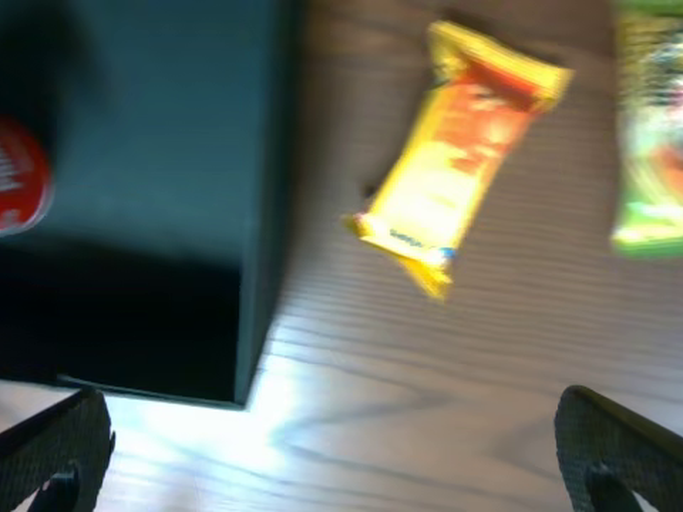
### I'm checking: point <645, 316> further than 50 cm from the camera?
no

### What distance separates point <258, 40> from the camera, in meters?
I'd say 0.220 m.

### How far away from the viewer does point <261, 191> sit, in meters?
Maybe 0.170 m.

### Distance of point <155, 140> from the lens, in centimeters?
Roughly 23.3 cm from the viewpoint.

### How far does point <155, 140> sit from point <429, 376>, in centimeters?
Just about 20.1 cm.

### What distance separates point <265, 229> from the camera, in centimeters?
Looks like 19.1 cm.

